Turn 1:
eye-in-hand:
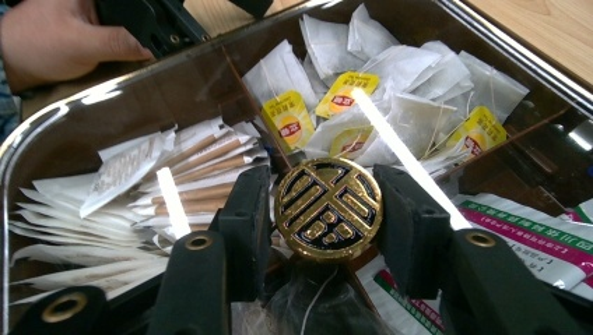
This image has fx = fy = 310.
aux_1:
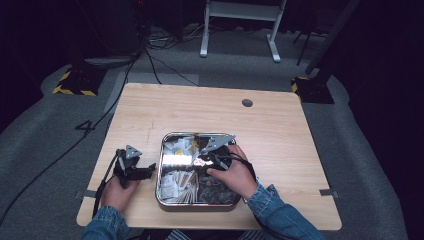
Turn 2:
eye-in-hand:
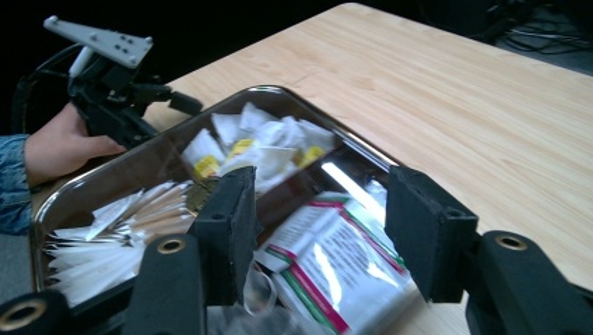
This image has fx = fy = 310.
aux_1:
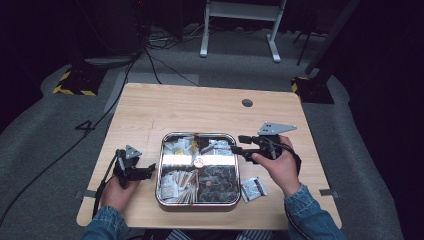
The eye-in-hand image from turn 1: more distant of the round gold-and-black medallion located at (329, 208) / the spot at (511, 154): The spot at (511, 154)
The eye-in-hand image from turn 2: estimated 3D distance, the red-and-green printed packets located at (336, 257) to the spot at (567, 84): 36 cm
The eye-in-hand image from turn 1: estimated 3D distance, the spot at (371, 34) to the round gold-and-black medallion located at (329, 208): 14 cm
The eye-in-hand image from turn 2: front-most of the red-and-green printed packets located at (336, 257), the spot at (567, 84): The red-and-green printed packets located at (336, 257)
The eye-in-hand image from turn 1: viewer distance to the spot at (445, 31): 17 cm
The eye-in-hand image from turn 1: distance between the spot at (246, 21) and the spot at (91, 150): 17 cm
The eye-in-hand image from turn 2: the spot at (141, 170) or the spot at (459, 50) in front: The spot at (141, 170)
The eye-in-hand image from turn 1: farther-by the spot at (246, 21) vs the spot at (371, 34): 9 cm
